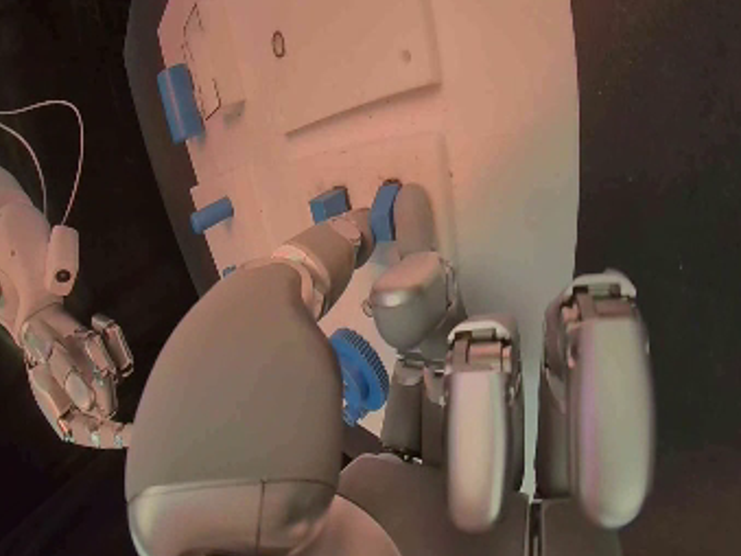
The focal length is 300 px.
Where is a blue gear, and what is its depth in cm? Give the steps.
Pixel: (366, 384)
Edge pixels: (355, 333), (368, 413)
Span in the image = √((368 - 355)² + (413 - 333)²) = 81 px
Real span ≈ 5.8 cm
Depth = focal length · real span / span in the image = 300 · 5.8 / 81 = 21.5 cm
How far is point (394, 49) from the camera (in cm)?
10.5
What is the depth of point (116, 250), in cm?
79.6
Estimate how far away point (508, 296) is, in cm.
12.5
